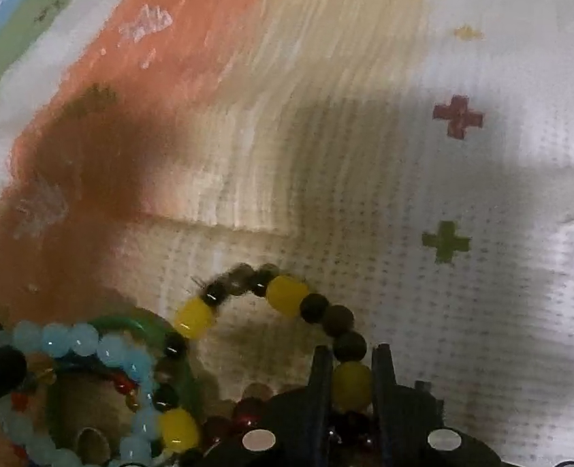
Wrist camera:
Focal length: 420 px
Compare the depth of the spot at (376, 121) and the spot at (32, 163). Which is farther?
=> spot at (32, 163)
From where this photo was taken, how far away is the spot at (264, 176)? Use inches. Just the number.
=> 6.4
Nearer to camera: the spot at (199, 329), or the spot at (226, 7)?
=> spot at (199, 329)
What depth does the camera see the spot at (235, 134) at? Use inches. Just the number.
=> 6.9
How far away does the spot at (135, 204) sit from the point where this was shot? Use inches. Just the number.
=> 6.9
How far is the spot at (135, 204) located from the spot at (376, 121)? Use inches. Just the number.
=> 4.2
